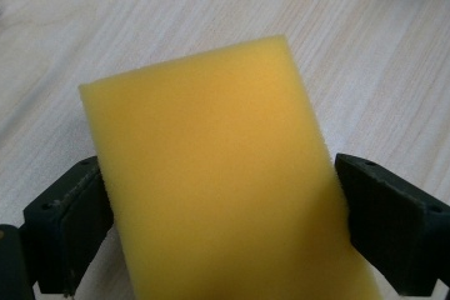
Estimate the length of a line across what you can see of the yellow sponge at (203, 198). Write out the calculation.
True size ≈ 6.7 cm
Edge pixels: (117, 222), (330, 164)
Apparent size = √((330 - 117)² + (222 - 164)²) = 221 px
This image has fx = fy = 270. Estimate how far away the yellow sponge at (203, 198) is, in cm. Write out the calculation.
Distance from the camera = focal length · true size / apparent size = 270 · 6.7 / 221 = 8.2 cm
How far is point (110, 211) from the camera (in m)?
0.086
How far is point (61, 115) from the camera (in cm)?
11.1
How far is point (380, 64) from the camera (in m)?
0.129
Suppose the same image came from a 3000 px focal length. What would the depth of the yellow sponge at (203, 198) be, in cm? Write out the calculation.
Distance from the camera = focal length · true size / apparent size = 3000 · 6.7 / 221 = 91.0 cm
